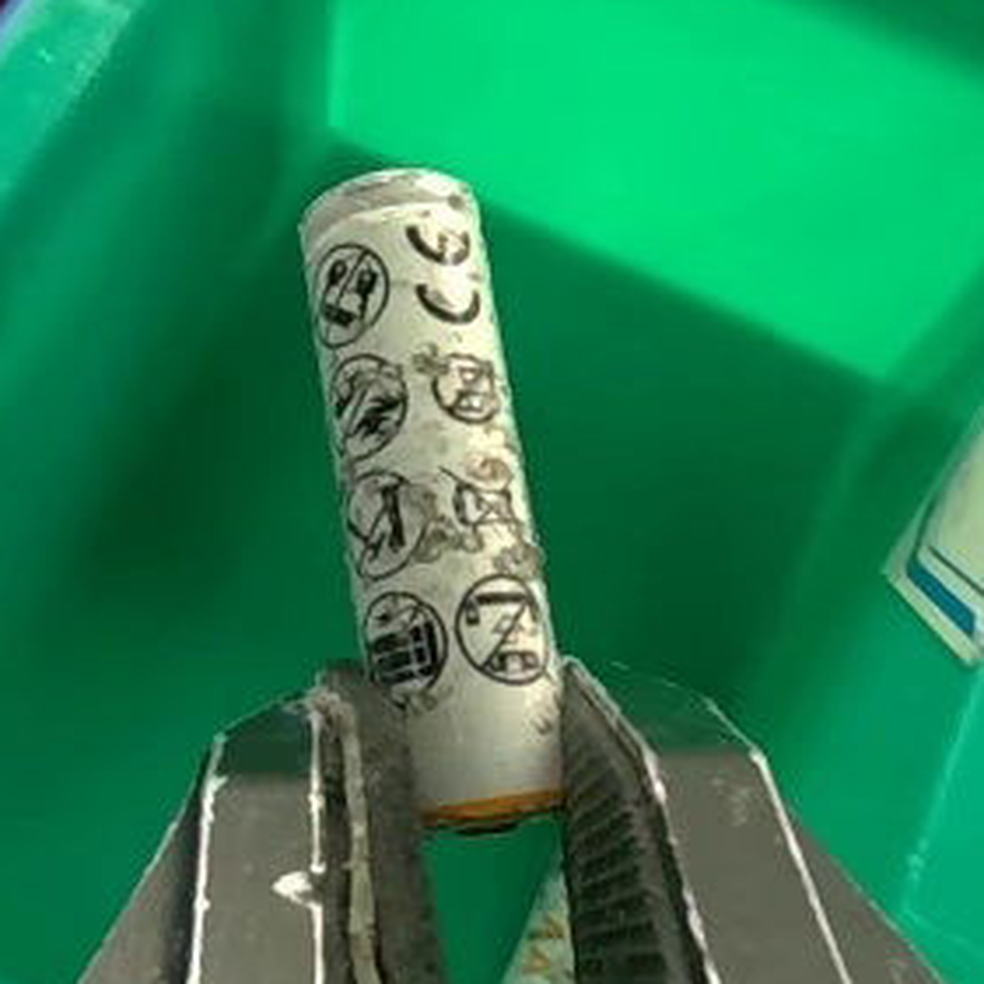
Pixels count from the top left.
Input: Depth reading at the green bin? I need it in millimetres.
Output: 171 mm
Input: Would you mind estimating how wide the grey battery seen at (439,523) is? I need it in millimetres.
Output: 13 mm
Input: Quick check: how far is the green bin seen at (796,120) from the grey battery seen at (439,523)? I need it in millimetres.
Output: 104 mm
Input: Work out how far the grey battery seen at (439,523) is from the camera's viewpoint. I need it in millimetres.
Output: 97 mm
